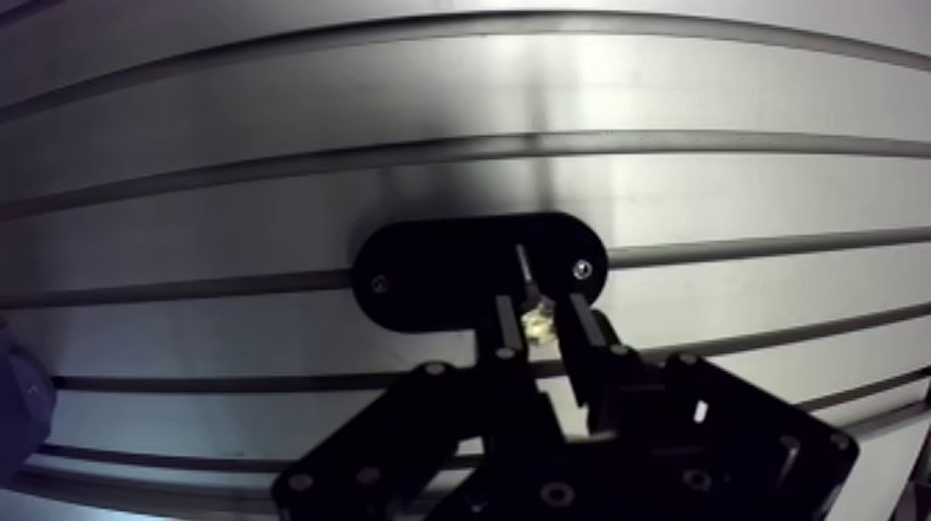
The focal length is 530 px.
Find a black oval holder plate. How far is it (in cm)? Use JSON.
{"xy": [434, 266], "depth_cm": 21.0}
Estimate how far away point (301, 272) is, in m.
0.220
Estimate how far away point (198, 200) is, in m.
0.209
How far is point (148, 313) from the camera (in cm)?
22.5
